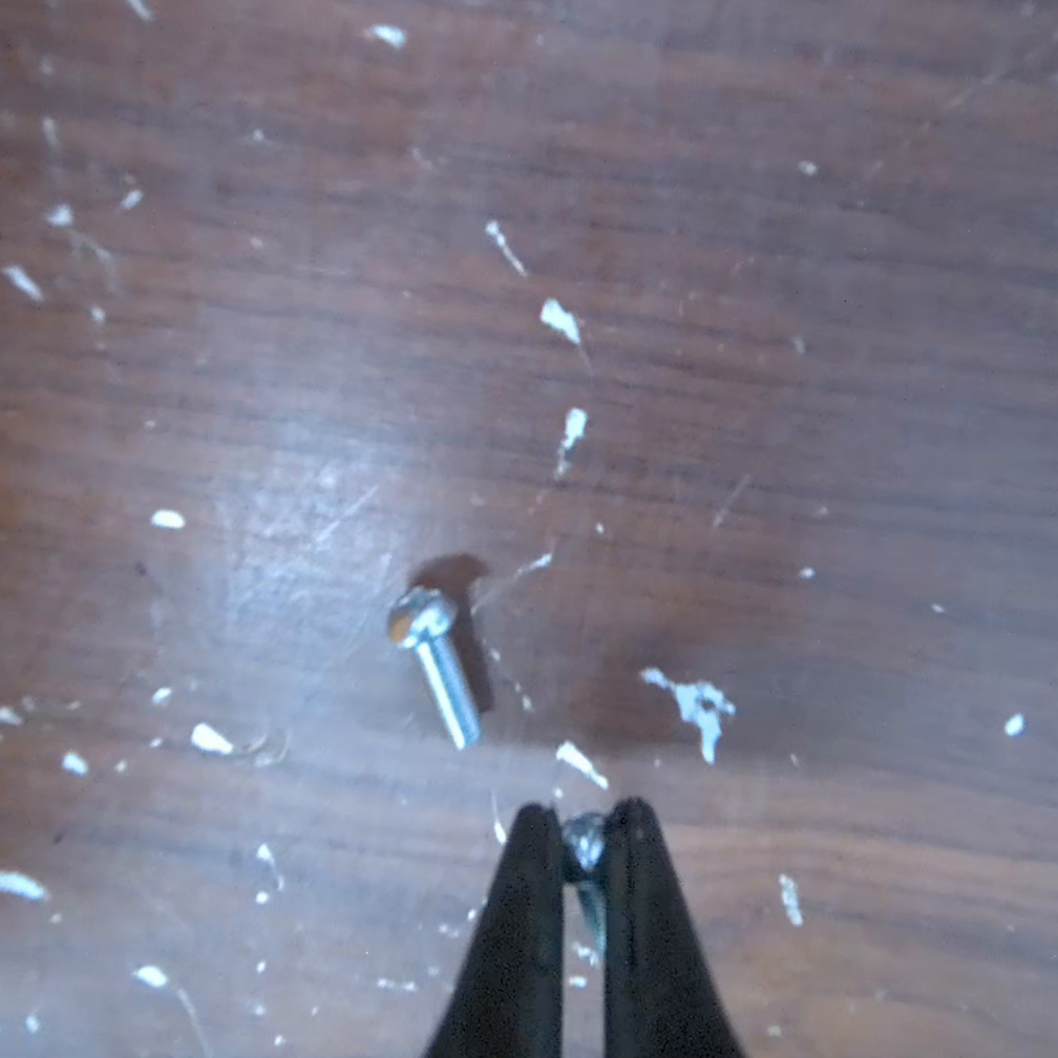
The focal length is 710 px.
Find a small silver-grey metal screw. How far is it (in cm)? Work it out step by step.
Location: (425, 614)
Endpoints: (415, 587), (443, 719)
Size in the image = √((443 − 415)² + (719 − 587)²) = 135 px
Physical size ≈ 2.0 cm
Depth = focal length × physical size ÷ size in the image = 710 × 2.0 ÷ 135 = 10.5 cm
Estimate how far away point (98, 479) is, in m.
0.095
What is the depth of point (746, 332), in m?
0.089
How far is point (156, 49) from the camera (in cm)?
7.9
